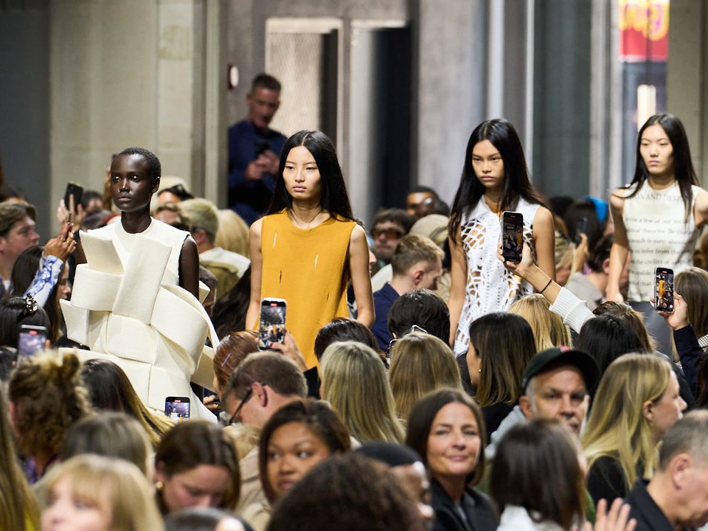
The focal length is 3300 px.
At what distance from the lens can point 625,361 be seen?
41.7ft

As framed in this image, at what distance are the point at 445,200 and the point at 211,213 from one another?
21168 millimetres

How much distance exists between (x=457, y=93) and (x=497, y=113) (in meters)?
0.85

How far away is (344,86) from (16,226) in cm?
2300

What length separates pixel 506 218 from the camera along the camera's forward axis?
16356mm

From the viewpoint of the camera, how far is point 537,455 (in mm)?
10087

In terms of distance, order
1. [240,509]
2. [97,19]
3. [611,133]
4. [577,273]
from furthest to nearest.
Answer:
1. [611,133]
2. [97,19]
3. [577,273]
4. [240,509]

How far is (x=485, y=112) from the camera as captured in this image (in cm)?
4472

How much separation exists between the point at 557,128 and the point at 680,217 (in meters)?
22.2

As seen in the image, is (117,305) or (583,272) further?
(583,272)

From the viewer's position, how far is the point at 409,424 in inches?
450

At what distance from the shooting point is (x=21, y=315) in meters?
15.5

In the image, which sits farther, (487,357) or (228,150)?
(228,150)

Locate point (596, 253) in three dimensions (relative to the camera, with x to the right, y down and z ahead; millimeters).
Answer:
(1730, -87, 23557)

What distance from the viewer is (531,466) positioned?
10079 mm

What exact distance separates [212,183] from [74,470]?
21.2 metres

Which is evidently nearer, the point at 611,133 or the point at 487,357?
the point at 487,357

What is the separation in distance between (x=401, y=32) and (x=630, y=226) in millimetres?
24666

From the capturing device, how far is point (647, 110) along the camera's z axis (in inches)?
2322

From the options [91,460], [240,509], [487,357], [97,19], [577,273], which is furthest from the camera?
[97,19]

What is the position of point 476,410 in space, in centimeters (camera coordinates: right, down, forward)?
(42, 50, 1144)

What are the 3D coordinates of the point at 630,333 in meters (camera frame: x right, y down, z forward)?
(1.26, 0.31, 15.05)

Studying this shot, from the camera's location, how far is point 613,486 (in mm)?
12210
